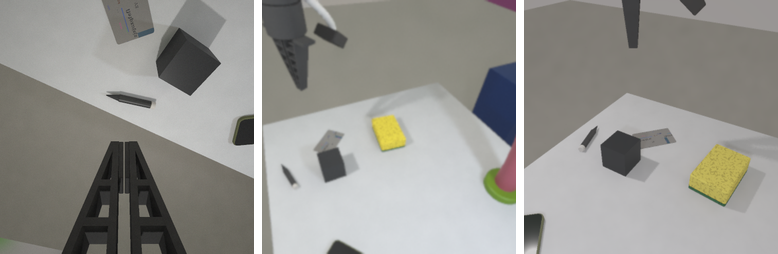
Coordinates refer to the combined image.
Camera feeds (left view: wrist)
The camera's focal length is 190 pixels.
The side-to-side move that centers the gripper on the cube is 7 cm to the right.
The depth of the cube is 22 cm.
To center on the marker, the arm must translate right.
The camera sees the card at a depth of 24 cm.
